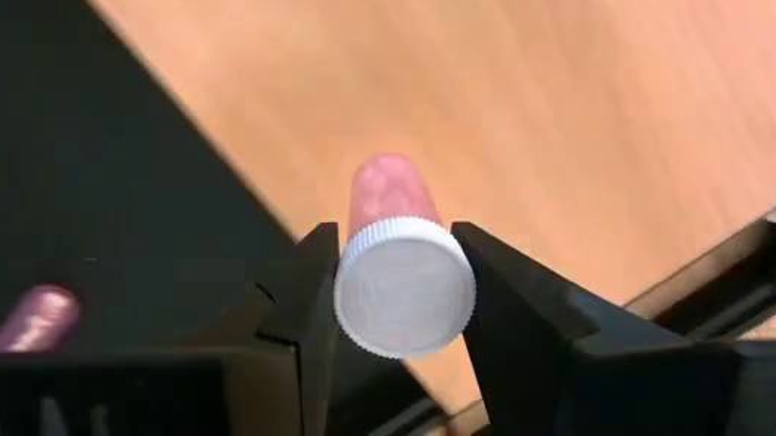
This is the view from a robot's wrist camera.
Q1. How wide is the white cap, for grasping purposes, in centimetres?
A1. Approximately 2.4 cm.

